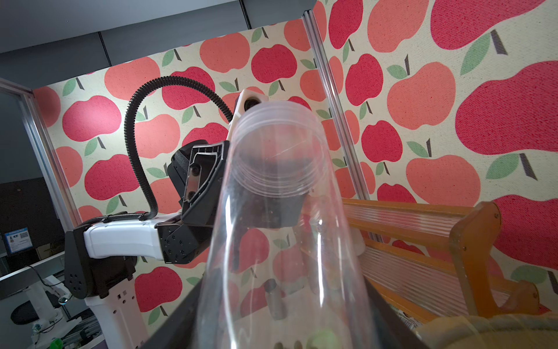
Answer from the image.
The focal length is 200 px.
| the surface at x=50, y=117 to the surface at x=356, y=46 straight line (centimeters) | 108.6 |
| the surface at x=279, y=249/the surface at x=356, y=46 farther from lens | surface at x=356, y=46 |
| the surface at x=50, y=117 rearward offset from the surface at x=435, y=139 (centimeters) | 20.4 |
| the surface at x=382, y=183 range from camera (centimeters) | 70.8 |
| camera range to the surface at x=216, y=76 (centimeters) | 75.5 |
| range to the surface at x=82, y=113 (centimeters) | 69.4 |
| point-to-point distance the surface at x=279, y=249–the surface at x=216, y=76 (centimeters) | 81.0 |
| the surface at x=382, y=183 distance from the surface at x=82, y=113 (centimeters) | 110.3 |
